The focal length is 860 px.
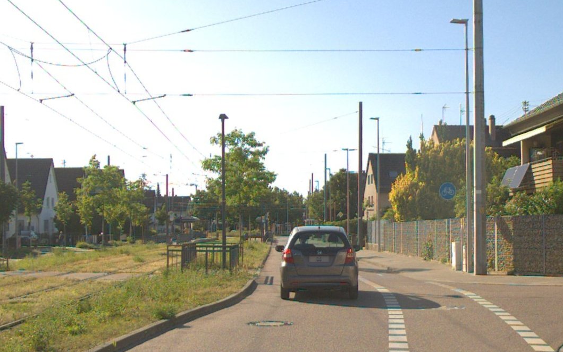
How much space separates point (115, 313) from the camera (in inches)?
556

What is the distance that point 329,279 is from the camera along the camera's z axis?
17.2m

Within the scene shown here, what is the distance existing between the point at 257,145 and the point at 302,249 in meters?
23.0

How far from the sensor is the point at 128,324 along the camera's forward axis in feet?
40.9

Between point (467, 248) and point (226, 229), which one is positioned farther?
point (467, 248)

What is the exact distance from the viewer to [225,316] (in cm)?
1454

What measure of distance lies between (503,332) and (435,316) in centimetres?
219

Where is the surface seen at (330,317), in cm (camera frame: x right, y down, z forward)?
(84, 229, 1443)

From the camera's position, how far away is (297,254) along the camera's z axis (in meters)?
17.3

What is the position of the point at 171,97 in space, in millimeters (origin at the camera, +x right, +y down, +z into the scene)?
(-3701, -2522, 29255)

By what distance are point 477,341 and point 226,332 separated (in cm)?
359

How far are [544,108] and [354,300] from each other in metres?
22.2

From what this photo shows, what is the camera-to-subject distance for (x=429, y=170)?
179 ft

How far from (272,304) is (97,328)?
212 inches

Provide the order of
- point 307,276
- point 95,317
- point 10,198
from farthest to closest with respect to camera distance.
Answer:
point 10,198, point 307,276, point 95,317

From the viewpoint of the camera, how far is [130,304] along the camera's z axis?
15.7 meters

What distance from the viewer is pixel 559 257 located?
26.5 m

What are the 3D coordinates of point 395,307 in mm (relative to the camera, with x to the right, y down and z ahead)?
(2192, 2393, 16300)

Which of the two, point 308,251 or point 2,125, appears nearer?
point 308,251

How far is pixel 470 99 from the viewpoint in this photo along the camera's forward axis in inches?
1221

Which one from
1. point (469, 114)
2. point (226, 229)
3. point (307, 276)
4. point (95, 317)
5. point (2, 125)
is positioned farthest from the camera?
point (2, 125)

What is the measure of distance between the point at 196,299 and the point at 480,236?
1463 cm

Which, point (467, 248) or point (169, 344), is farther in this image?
point (467, 248)
